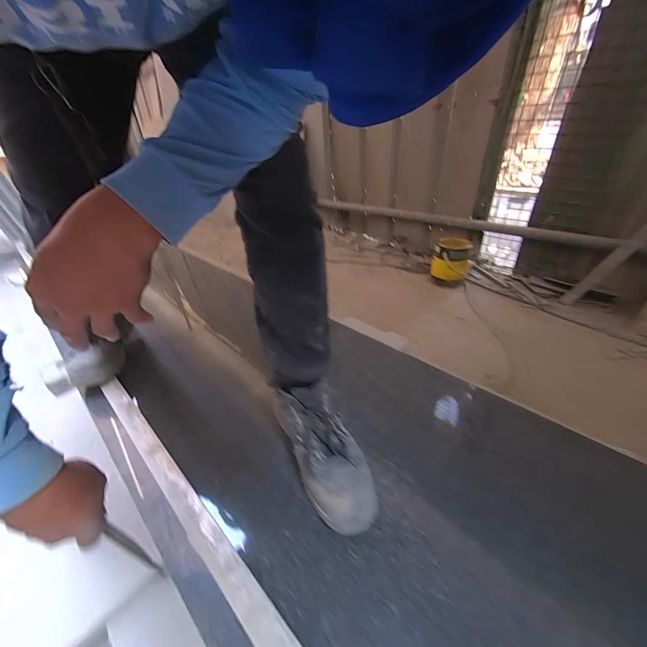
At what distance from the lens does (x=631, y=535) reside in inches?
17.21

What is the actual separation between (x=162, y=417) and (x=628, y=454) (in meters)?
0.945

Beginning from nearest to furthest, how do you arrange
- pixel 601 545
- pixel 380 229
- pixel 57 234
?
pixel 57 234, pixel 601 545, pixel 380 229

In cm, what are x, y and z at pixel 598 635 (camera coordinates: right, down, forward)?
(33.2, 37.8, 34.8)

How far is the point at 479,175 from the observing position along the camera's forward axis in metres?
1.499

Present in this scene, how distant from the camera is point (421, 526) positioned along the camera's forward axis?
0.448m

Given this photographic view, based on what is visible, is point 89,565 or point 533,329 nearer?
point 89,565

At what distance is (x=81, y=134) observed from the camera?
0.386 m

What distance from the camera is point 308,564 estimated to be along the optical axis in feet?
1.381

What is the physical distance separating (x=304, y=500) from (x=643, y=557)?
1.646ft

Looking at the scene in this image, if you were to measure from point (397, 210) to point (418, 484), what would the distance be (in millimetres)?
1720

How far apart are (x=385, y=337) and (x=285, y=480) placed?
1.630 feet

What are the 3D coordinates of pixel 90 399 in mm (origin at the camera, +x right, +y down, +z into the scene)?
(-574, 187, 708)

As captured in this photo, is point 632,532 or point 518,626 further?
point 632,532

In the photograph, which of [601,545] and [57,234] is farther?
[601,545]

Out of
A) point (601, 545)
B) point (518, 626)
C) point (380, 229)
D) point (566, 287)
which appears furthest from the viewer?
point (380, 229)

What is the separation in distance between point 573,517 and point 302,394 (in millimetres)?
480

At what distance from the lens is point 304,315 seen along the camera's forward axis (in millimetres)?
440

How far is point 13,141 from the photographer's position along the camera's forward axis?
386 millimetres

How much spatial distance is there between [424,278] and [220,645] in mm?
1556

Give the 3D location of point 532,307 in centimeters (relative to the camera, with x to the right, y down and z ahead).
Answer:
(94.9, -7.1, 130.9)

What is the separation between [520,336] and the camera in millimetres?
1123

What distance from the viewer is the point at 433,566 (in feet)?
1.343
